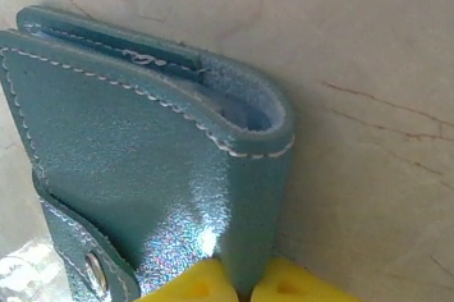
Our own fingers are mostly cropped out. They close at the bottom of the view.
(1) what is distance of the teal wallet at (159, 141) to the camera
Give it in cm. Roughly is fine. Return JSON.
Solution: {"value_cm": 8}
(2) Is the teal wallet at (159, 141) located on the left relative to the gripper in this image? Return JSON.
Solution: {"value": true}
